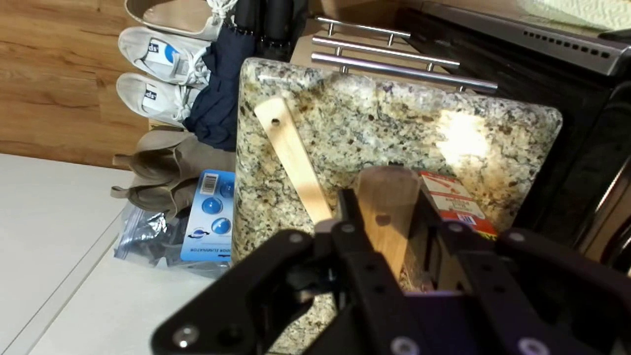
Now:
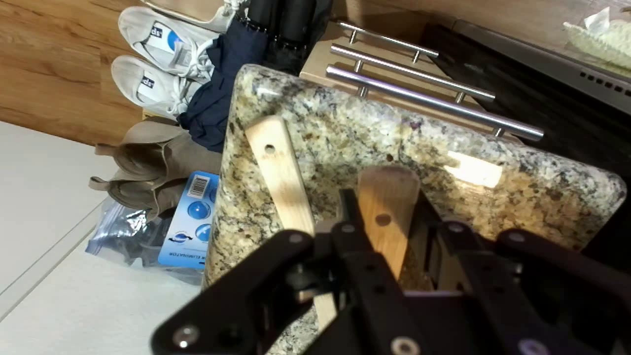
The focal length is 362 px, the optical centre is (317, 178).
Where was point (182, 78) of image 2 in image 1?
[182, 86]
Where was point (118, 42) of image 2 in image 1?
[112, 64]
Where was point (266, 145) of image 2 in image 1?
[272, 119]
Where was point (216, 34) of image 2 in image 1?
[208, 43]
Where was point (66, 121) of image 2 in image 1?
[71, 145]
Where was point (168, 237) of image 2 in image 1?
[188, 235]
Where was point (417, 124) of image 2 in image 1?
[389, 87]
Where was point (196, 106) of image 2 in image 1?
[198, 109]
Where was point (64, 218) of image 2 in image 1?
[85, 234]
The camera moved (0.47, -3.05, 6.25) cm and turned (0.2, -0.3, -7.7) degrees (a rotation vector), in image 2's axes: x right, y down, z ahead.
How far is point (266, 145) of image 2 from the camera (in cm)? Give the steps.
Same point in image 1: (272, 119)
Lens distortion: small
With the camera's turn undone = (272, 119) rotated by (-0.2, 0.3, 7.7) degrees = (282, 115)
Parallax in y = 115 − 145 = -30 px
Pixels from centre = 115 − 178 = -63 px
Depth = (focal length × move down − pixels from centre × move ahead) ÷ parallax = (362 × (-3.05) − (-63) × 6.25) ÷ (-30) = (-1104.1 − (-393.75)) ÷ (-30) = -710.35 ÷ (-30) = 23.7 cm
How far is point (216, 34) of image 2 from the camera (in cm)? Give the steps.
Same point in image 1: (208, 43)
Lens distortion: small
With the camera's turn undone = (208, 43) rotated by (-0.2, 0.3, 7.7) degrees = (229, 31)
Parallax in x = 229 − 216 = 13 px
Pixels from centre = 229 − 317 = -88 px
Depth = (focal length × move right − pixels from centre × move ahead) ÷ parallax = (362 × 0.47 − (-88) × 6.25) ÷ 13 = (170.14 − (-550)) ÷ 13 = 720.14 ÷ 13 = 55.4 cm
